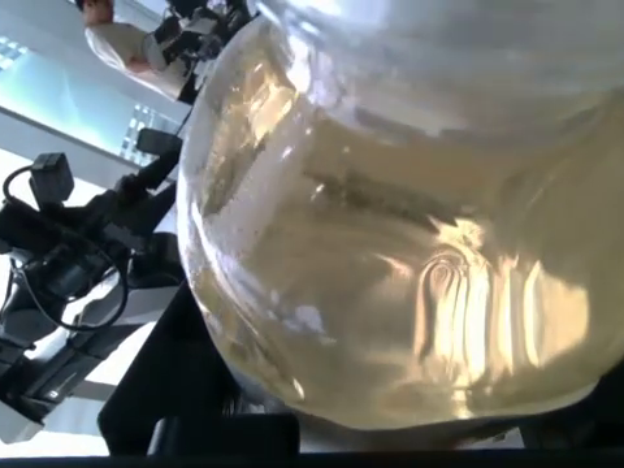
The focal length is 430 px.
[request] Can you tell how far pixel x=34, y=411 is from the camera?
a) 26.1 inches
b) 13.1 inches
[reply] a
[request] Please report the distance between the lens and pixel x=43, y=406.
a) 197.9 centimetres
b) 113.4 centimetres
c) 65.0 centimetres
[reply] c
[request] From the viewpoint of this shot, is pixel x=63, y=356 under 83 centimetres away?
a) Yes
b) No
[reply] a
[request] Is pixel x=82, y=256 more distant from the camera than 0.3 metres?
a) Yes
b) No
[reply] a
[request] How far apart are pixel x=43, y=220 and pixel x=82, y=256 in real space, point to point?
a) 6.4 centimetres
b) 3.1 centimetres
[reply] a
